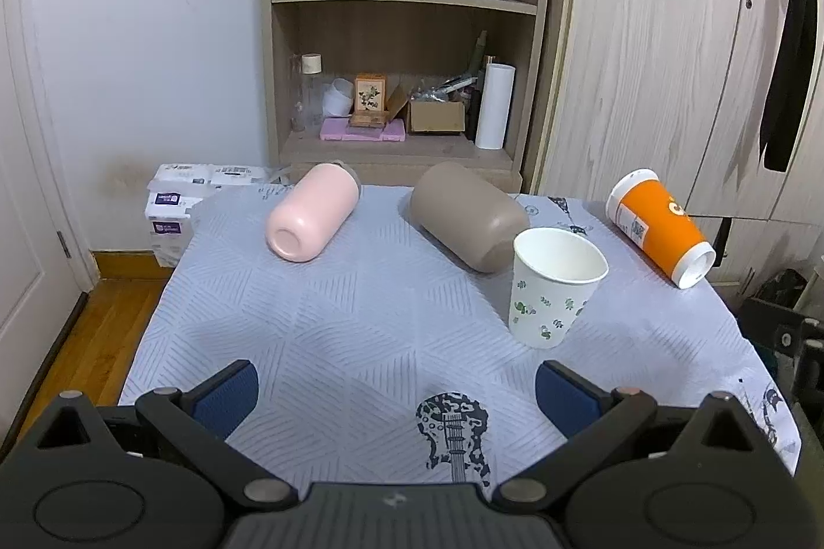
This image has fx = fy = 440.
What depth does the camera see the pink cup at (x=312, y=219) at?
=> roughly 38.7 cm
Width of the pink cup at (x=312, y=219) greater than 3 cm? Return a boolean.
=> true
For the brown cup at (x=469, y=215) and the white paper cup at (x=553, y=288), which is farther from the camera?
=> the brown cup
